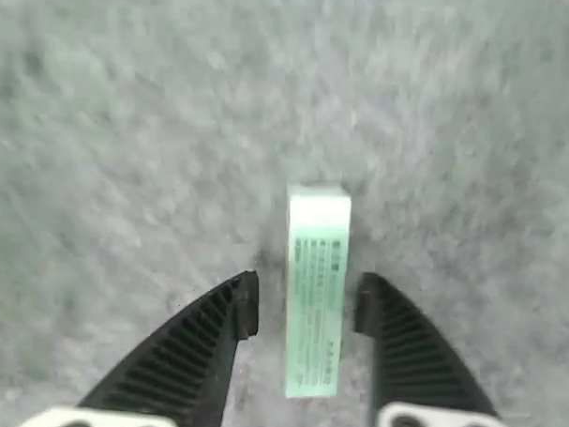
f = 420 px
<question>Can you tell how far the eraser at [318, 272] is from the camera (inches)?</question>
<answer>4.4</answer>
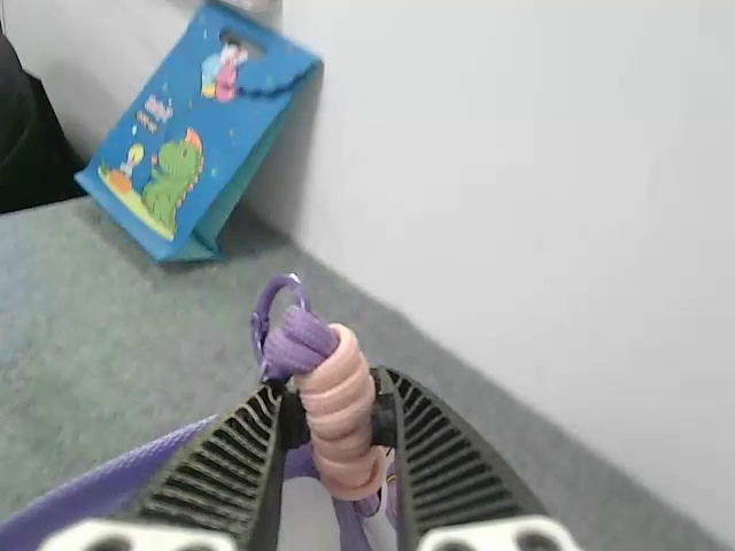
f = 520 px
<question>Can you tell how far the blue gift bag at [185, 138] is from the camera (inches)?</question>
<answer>22.8</answer>
